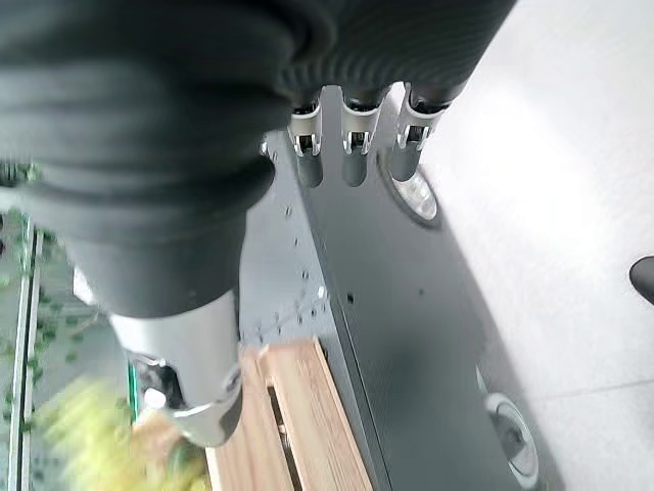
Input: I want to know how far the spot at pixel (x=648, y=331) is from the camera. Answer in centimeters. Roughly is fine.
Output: around 45 cm
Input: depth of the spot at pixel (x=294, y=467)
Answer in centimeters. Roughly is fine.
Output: around 25 cm
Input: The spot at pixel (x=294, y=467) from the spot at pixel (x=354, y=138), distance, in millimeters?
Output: around 242 mm
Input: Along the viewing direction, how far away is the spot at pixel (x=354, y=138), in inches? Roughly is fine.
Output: around 7 in
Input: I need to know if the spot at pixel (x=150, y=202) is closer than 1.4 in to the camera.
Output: no
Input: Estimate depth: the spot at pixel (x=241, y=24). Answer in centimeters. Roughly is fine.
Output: around 5 cm
